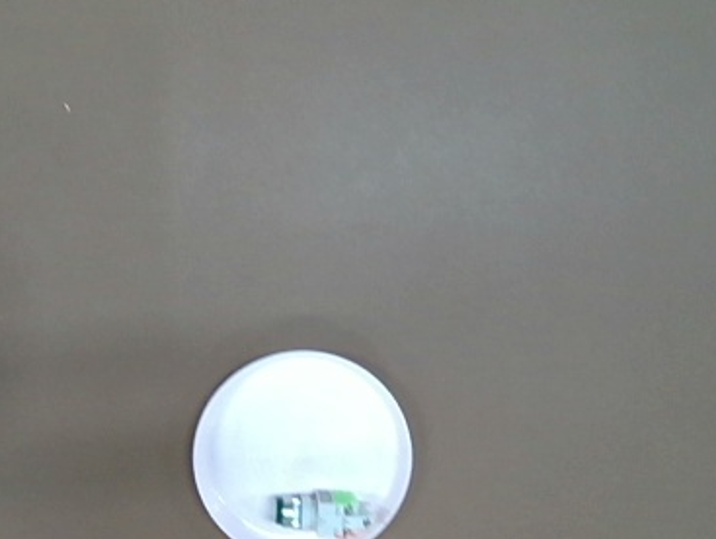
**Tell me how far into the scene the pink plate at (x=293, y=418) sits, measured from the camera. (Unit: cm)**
around 63.5 centimetres

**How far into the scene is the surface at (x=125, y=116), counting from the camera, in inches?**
around 24.1 inches

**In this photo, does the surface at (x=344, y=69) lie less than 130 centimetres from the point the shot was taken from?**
yes

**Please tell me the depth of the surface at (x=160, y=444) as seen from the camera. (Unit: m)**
around 0.626 metres

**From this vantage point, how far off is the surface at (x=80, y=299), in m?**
around 0.613 metres

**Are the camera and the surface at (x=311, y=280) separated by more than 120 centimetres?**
no

